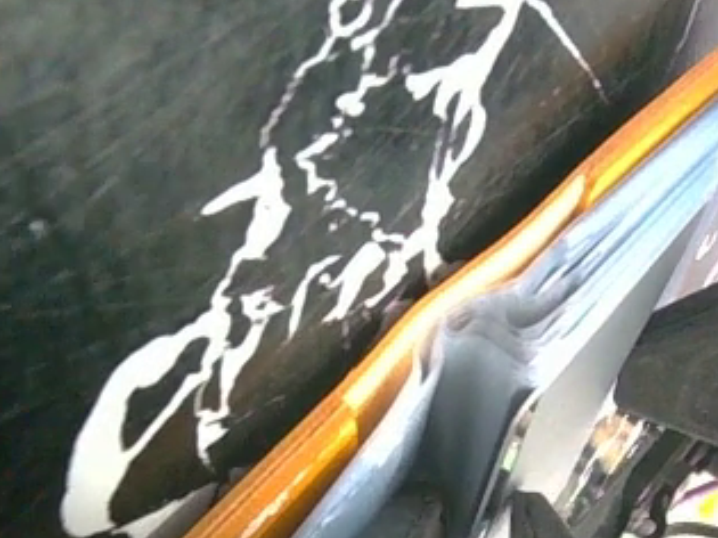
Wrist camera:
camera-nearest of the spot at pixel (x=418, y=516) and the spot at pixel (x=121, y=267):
the spot at pixel (x=121, y=267)
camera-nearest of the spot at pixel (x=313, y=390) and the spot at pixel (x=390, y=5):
the spot at pixel (x=390, y=5)
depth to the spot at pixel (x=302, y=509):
10.1 cm
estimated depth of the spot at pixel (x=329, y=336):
10.2 cm
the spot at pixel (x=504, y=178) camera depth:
11.6 cm
